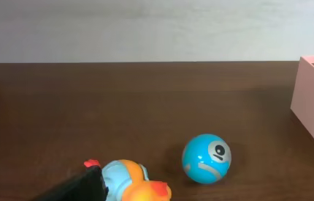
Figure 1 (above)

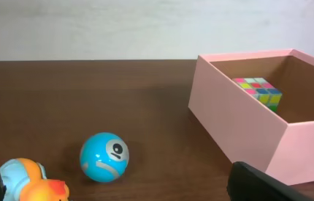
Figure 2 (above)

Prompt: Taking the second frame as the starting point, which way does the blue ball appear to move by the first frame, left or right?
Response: right

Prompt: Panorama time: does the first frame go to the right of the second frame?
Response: no

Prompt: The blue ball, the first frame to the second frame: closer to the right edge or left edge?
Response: left edge

